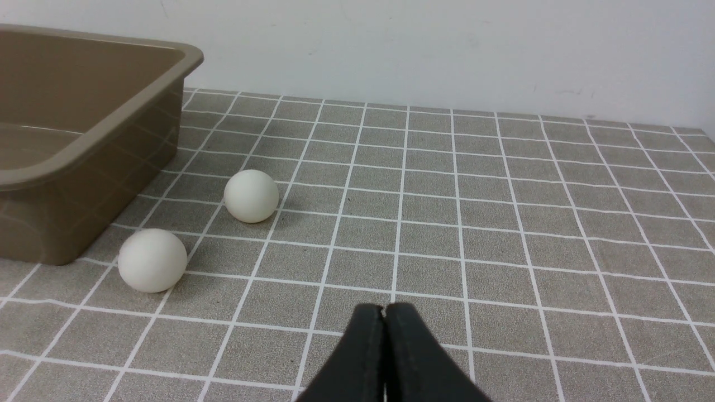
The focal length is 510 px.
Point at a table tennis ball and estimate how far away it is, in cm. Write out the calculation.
Pixel: (152, 258)
Opposite edges: (152, 229), (152, 292)
Size in pixels = 292 - 229 = 63 px
True size: about 3.9 cm
Distance = focal length * true size / size in pixels = 510 * 3.9 / 63 = 31.6 cm
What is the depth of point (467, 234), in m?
0.389
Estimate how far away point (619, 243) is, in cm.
38.7
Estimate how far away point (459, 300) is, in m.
0.332
